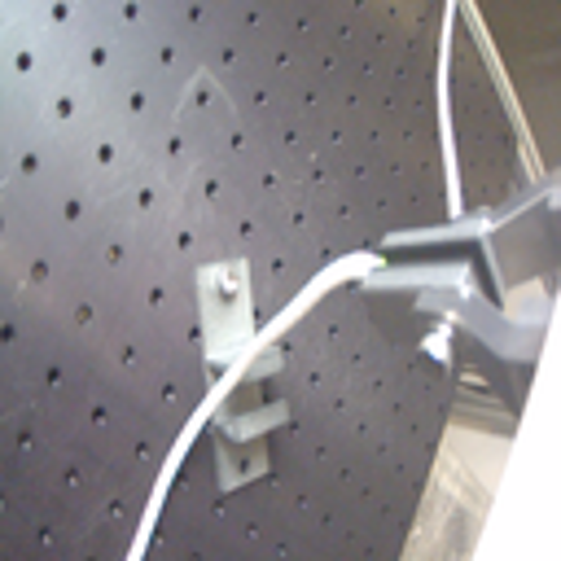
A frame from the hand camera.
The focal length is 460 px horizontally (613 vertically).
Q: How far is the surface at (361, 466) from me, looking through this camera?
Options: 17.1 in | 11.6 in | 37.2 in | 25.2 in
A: 11.6 in
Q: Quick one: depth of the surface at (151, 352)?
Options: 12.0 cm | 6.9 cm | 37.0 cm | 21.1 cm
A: 21.1 cm
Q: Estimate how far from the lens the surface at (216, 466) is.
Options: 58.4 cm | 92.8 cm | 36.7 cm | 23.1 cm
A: 23.1 cm
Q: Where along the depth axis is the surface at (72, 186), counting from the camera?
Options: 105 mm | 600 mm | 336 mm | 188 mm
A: 188 mm
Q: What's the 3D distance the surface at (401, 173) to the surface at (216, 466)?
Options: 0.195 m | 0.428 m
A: 0.195 m
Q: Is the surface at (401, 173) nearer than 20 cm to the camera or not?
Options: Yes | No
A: No
